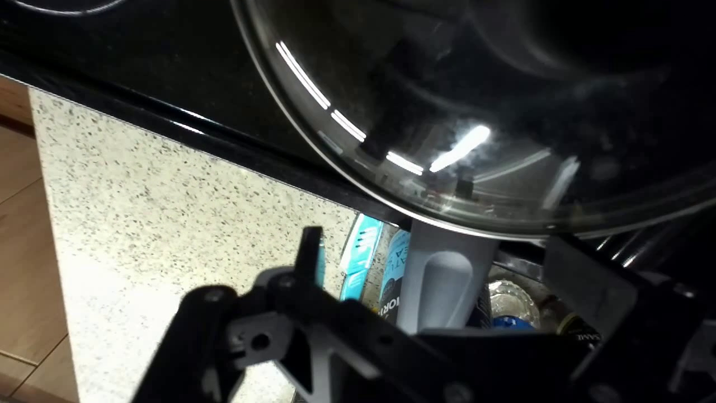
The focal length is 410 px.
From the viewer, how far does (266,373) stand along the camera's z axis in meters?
0.513

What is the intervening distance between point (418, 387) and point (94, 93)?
0.941 feet

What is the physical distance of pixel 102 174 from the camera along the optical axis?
38.0 centimetres

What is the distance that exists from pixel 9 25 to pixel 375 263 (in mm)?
313

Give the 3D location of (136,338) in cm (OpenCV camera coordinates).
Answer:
(-29.0, 17.6, 53.1)

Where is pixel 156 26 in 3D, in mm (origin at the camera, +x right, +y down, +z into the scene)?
(-120, -104, 242)

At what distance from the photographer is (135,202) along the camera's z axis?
1.288 ft

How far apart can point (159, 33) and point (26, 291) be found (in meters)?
1.057

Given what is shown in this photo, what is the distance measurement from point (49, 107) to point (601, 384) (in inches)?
16.82

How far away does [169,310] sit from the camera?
0.484 meters

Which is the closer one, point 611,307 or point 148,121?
point 611,307

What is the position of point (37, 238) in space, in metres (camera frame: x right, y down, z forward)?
(-0.867, 0.097, 1.104)

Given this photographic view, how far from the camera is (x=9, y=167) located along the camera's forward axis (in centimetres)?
126.6

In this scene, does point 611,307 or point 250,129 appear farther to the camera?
point 250,129

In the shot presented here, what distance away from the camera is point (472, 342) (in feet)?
0.308

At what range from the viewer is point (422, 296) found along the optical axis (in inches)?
7.58

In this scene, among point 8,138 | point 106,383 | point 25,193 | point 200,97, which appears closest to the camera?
point 200,97

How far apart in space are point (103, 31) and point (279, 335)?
23.6 centimetres

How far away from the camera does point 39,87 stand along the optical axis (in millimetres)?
269

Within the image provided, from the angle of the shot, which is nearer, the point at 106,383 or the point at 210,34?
the point at 210,34

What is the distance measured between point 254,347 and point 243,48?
18.7 cm

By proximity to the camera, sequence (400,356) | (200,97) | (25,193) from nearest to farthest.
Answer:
(400,356), (200,97), (25,193)

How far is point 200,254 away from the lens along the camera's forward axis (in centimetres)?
41.8
